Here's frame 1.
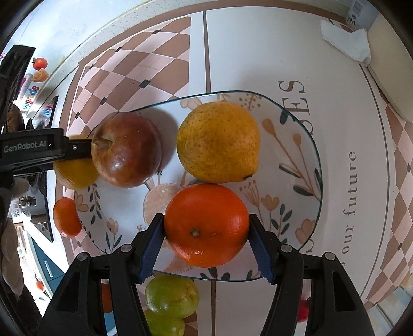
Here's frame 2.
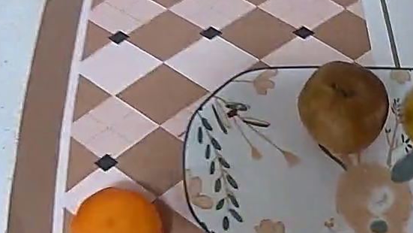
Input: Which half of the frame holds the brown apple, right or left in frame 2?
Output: right
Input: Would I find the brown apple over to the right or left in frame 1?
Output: left
